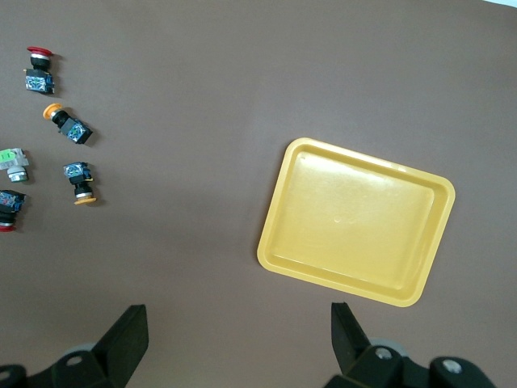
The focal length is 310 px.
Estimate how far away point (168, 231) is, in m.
0.629
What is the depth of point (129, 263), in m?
0.636
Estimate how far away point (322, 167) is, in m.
0.612
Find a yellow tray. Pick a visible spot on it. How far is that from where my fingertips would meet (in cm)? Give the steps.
Where the fingertips would meet: pixel (239, 309), depth: about 16.4 cm
Yellow tray: pixel (356, 221), depth: about 62.1 cm
Forward = object depth - fingertip depth = 62.1 - 16.4 = 45.7 cm
Right of the fingertips: about 20.2 cm
Down from the fingertips: about -0.7 cm
Straight-line distance = sqrt(forward^2 + right^2 + down^2) = sqrt(45.7^2 + 20.2^2 + (-0.7)^2) = 50.0 cm
